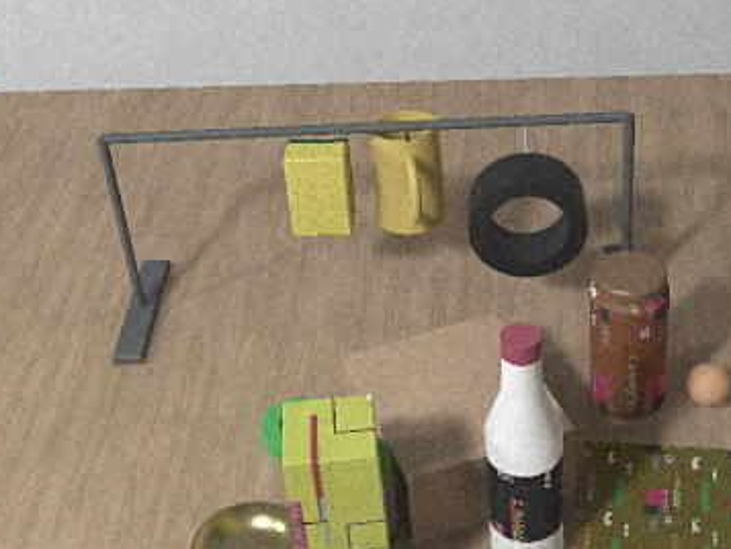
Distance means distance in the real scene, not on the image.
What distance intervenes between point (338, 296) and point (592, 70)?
20.19 inches

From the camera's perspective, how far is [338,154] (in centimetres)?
130.2

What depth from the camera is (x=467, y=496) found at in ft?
3.872

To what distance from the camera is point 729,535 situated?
1.156 meters

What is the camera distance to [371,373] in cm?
125.2

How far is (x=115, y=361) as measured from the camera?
140.8 cm

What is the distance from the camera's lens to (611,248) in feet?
4.826

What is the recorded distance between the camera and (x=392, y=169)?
1.340 m

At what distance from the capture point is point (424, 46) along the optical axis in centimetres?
177.2

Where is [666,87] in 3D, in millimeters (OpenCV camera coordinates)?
(370, -230, 1738)

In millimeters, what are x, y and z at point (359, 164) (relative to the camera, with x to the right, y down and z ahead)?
(-7, -129, 1662)

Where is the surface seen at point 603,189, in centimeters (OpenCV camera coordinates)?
(26.5, -9.5, 157.8)

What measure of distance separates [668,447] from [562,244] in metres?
0.216

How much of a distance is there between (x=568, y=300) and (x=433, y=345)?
0.704 feet

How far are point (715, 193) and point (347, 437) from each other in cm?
68.7

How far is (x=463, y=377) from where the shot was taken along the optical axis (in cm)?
123.7

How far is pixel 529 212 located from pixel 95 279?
1.570 feet
